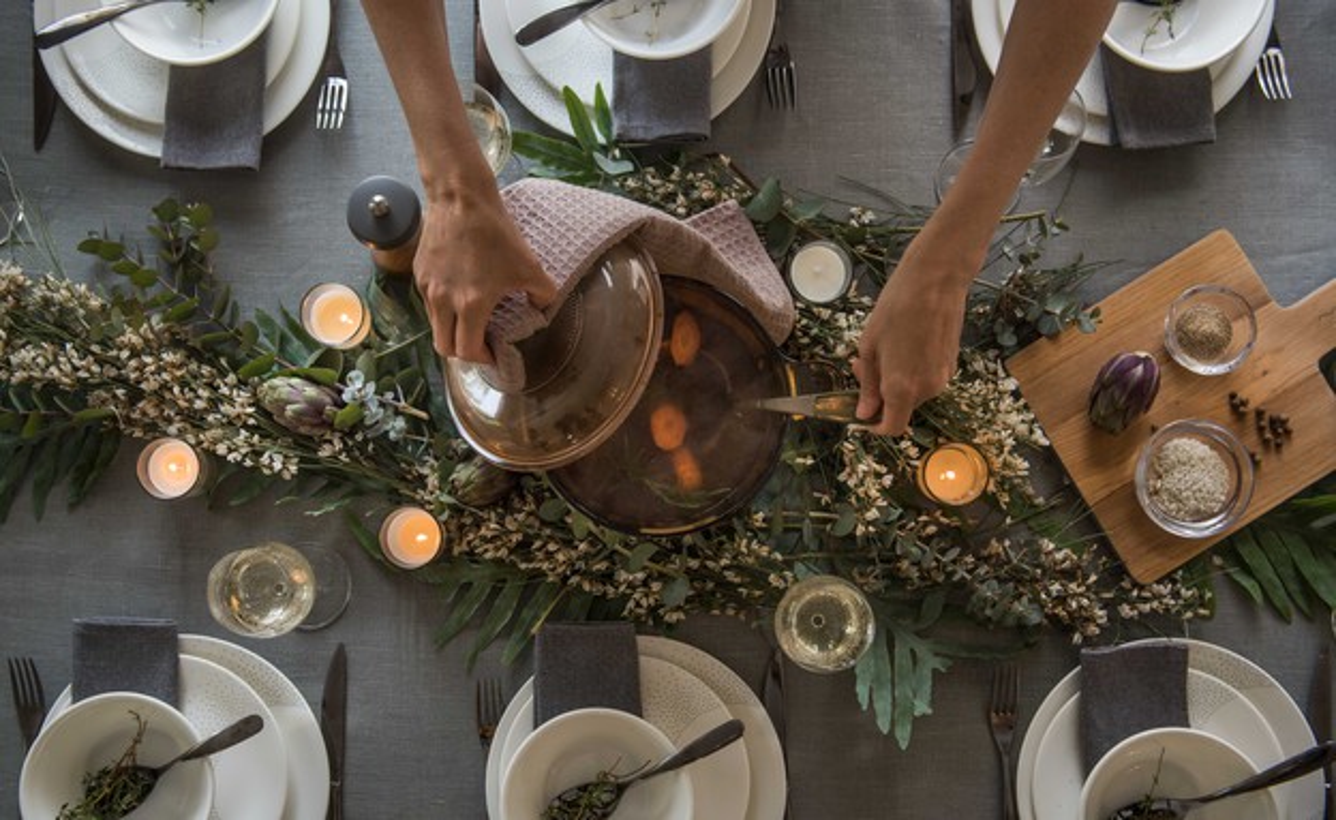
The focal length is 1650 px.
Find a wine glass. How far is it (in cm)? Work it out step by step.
Pixel: (277, 589)
Edge pixels: (208, 596), (350, 583)
Apparent size = √((350 − 208)² + (596 − 583)²) = 143 px
True size ≈ 13.2 cm
Distance = focal length × true size / apparent size = 1650 × 13.2 / 143 = 152.3 cm
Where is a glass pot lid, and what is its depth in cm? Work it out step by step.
Pixel: (568, 371)
Edge pixels: (484, 457), (658, 277)
Apparent size = √((658 − 484)² + (457 − 277)²) = 250 px
True size ≈ 18.2 cm
Distance = focal length × true size / apparent size = 1650 × 18.2 / 250 = 120.1 cm
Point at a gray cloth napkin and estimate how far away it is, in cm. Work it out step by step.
Pixel: (1131, 694)
Edge pixels: (1082, 733), (1187, 647)
Apparent size = √((1187 − 1082)² + (733 − 647)²) = 136 px
True size ≈ 12.2 cm
Distance = focal length × true size / apparent size = 1650 × 12.2 / 136 = 148.0 cm
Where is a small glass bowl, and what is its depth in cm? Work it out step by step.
Pixel: (1176, 478)
Edge pixels: (1137, 493), (1251, 463)
Apparent size = √((1251 − 1137)² + (493 − 463)²) = 118 px
True size ≈ 10.7 cm
Distance = focal length × true size / apparent size = 1650 × 10.7 / 118 = 149.6 cm
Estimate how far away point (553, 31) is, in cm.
152.6
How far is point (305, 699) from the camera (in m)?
1.534
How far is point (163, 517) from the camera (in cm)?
156.2
